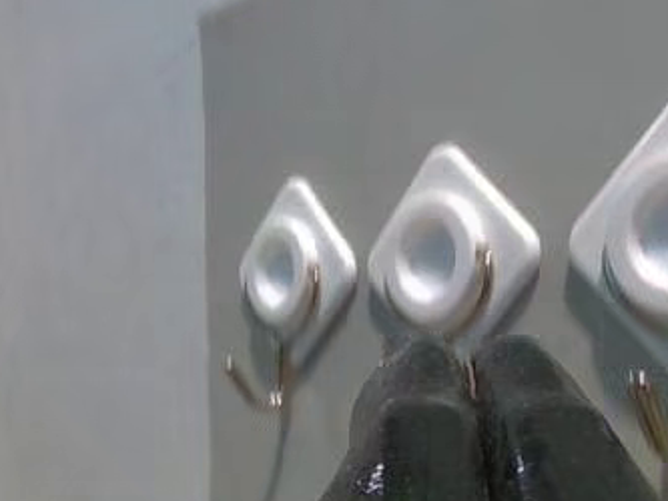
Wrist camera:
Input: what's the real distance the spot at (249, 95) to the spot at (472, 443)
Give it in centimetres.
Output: 20.6 cm
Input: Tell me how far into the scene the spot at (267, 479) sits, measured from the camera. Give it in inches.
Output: 9.7 in
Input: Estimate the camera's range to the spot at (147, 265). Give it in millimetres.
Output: 315 mm
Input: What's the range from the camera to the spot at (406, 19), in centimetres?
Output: 21.0 cm
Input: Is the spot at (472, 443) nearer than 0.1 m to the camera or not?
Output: Yes
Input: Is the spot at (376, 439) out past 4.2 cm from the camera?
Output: Yes
